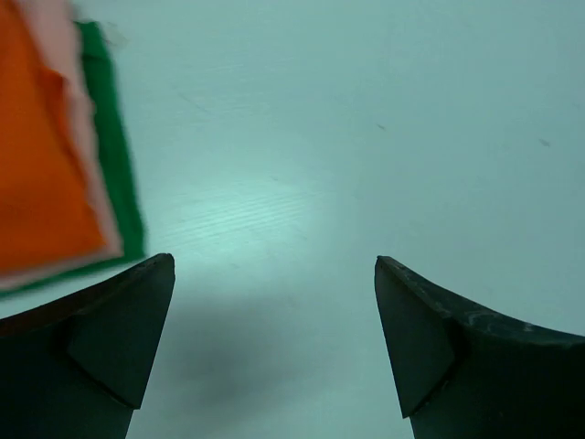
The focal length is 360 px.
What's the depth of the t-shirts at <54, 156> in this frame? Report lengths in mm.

239

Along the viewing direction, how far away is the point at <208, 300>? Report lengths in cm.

30.5

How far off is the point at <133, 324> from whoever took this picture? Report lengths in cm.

11.2

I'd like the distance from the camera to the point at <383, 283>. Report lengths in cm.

13.6

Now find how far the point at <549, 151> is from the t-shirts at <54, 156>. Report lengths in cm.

49.0

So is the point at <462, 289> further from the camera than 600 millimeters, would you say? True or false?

False.

